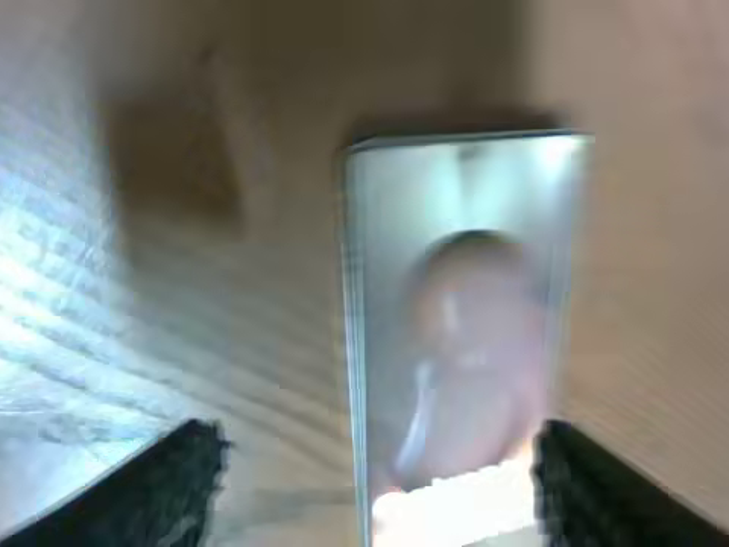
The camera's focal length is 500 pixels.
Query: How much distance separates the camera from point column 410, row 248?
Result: 5.8in
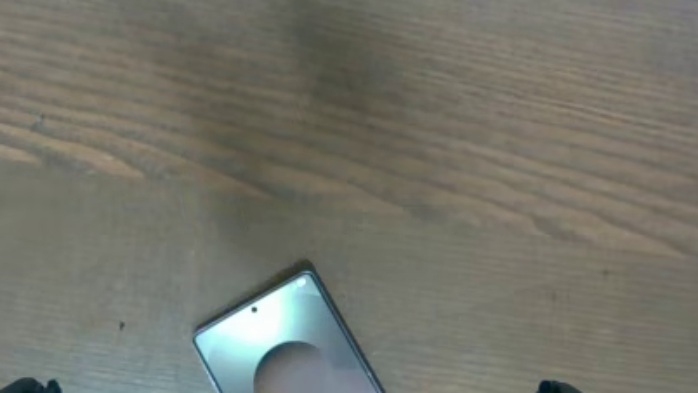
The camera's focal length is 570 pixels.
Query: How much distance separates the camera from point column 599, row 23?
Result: 16.1in
